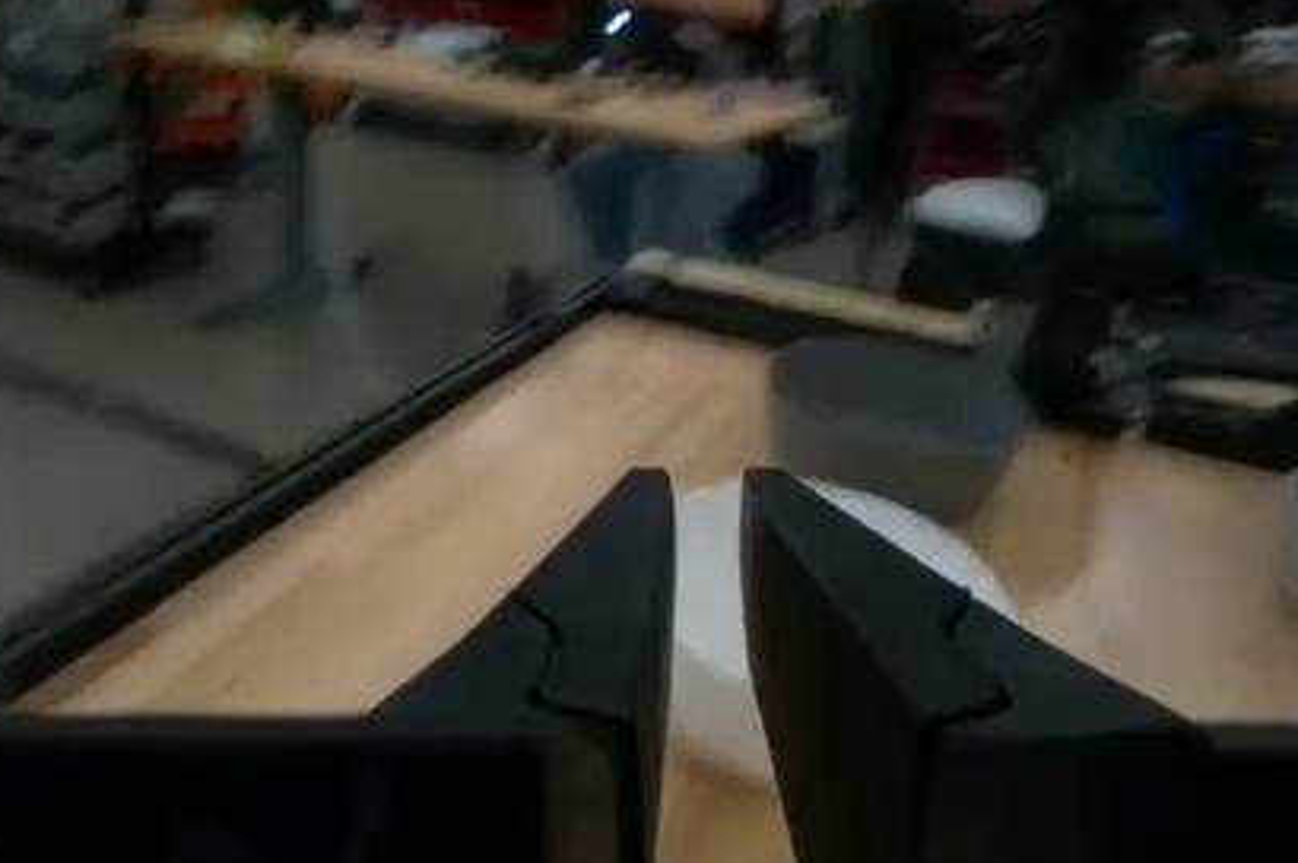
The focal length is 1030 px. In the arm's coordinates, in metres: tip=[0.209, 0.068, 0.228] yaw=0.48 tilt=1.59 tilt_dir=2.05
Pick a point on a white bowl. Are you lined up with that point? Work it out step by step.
White bowl: pixel (715, 715)
Going straight down, the gripper lands: below the picture
Error right in the picture ≈ 0.048 m
Error up in the picture ≈ 0.216 m
Picture right, in the arm's axes = (cos(yaw), sin(yaw)) = (cos(0.48), sin(0.48)) = (0.887, 0.462)
Picture up, in the arm's axes = (-sin(yaw), cos(yaw)) = (-0.462, 0.887)
Move = error right × picture right + error up × picture up = 0.048 × (0.887, 0.462) + 0.216 × (-0.462, 0.887) = (-0.057, 0.214) m
Goal = tip + move = (0.209, 0.068) + (-0.057, 0.214) = (0.152, 0.282) m
Length of the move = √((-0.057)² + 0.214²) = 0.221 m
Lined up (within 0.02 m)? 0.221 ≥ 0.02, so no
